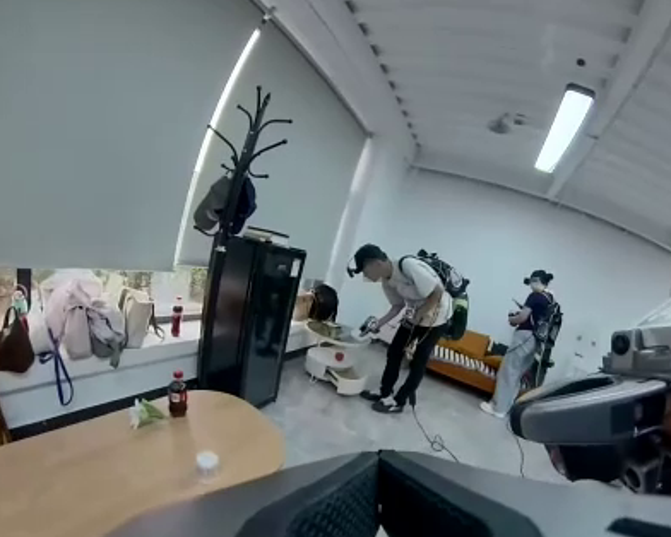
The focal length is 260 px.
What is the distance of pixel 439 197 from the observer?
345.9 cm

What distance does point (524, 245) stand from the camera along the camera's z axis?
2.83 m

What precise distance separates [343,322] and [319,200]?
1.50 metres

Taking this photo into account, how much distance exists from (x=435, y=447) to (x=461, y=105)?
3.13 meters

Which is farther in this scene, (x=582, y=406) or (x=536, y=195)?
(x=536, y=195)

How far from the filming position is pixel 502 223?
3007mm

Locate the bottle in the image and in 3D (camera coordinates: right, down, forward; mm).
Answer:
[177,394], at (-520, 378, 710)

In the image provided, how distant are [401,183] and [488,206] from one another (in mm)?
1246

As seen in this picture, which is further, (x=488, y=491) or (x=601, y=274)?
(x=601, y=274)

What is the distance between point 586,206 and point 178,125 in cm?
417.5

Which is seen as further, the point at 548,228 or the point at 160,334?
the point at 548,228

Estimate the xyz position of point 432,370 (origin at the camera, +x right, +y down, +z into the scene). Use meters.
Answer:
(1.176, 1.230, 2.832)

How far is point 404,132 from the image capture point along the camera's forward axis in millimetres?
3116

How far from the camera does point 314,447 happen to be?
1.30 metres

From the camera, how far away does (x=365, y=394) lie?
6.625 ft

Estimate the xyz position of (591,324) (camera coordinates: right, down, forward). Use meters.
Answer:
(3.141, 0.549, 2.236)

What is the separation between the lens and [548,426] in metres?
0.11

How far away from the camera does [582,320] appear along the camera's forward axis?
230.2cm
